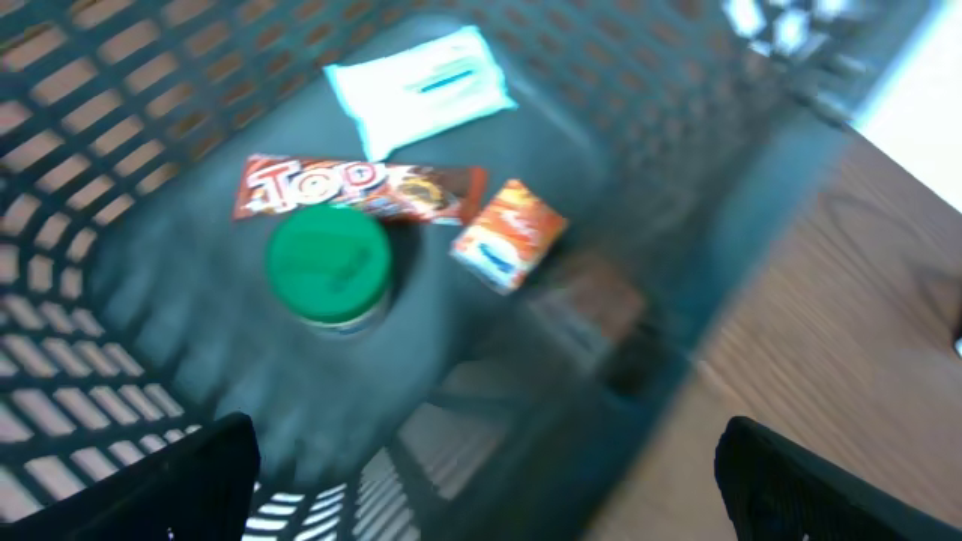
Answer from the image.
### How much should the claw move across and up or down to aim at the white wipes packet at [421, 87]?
Left 5.0 cm and up 3.3 cm.

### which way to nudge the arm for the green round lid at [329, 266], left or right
Left.

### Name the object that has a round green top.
A small jar with a lid

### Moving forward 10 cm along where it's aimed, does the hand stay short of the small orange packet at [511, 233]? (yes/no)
Yes.

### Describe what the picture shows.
A dark plastic basket on a wooden surface holds a green-lidded container, a red-brown wrapped bar, a small orange packet and a white packet, with black gripper fingers at the bottom edge.

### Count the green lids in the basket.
One

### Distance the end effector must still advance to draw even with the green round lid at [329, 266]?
17.0 cm.

